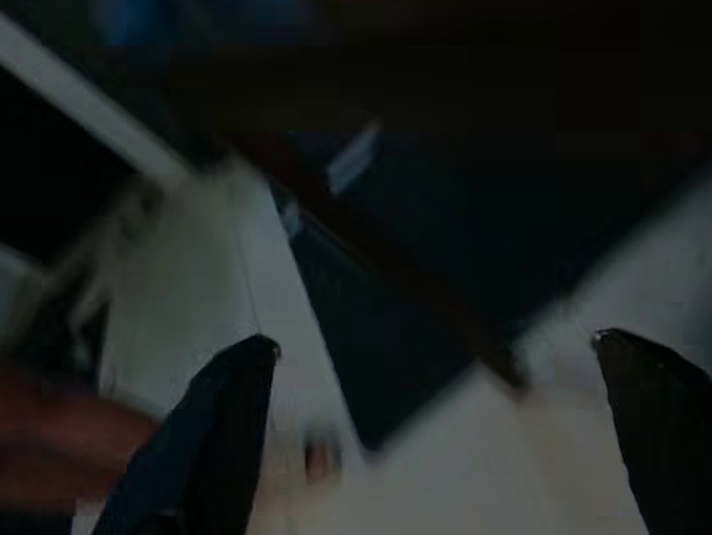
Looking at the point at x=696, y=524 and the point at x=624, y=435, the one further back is the point at x=624, y=435.
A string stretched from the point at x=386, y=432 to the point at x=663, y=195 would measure twenty-three inches.
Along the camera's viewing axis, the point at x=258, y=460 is four inches out.
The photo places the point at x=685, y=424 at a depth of three inches.
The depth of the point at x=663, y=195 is thirty-three inches.
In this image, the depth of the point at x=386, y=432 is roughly thirty-five inches.
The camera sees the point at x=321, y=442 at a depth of thirty-seven inches.
